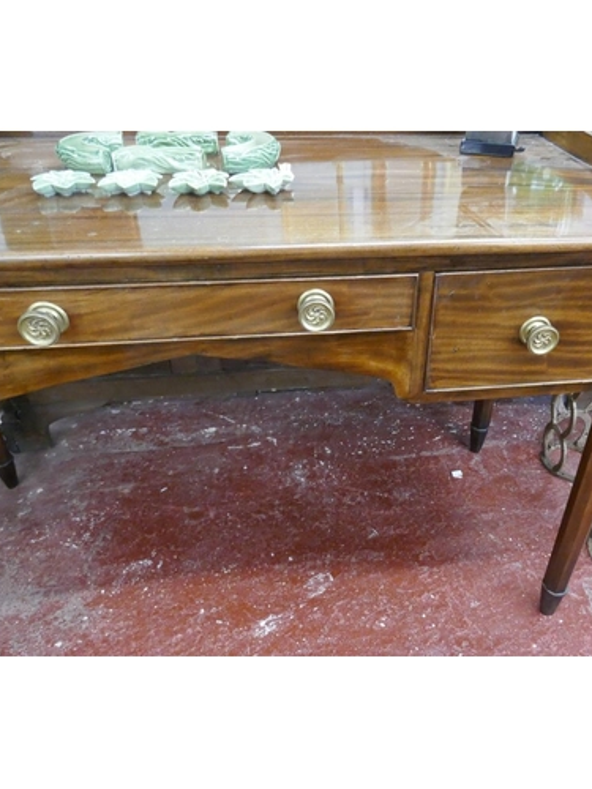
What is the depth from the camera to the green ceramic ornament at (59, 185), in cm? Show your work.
Opposite edges: (31, 185), (95, 181)
Physical span parallel to the image plane ≈ 8.3 cm
Span in pixels = √((95 − 31)² + (185 − 181)²) = 64 px
Focal length ≈ 580 px
Depth = focal length × physical span / span in pixels = 580 × 8.3 / 64 = 75.2 cm
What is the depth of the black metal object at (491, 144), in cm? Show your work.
Opposite edges: (459, 148), (523, 148)
Physical span parallel to the image plane ≈ 11.1 cm
Span in pixels = 523 − 459 = 64 px
Depth = focal length × physical span / span in pixels = 580 × 11.1 / 64 = 100.6 cm
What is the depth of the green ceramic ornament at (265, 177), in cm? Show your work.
Opposite edges: (231, 186), (294, 174)
Physical span parallel to the image plane ≈ 8.5 cm
Span in pixels = √((294 − 231)² + (186 − 174)²) = 64 px
Depth = focal length × physical span / span in pixels = 580 × 8.5 / 64 = 77.0 cm
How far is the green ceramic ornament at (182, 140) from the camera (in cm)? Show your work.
Opposite edges: (135, 138), (218, 143)
Physical span parallel to the image plane ≈ 13.0 cm
Span in pixels = √((218 − 135)² + (143 − 138)²) = 83 px
Depth = focal length × physical span / span in pixels = 580 × 13.0 / 83 = 90.8 cm
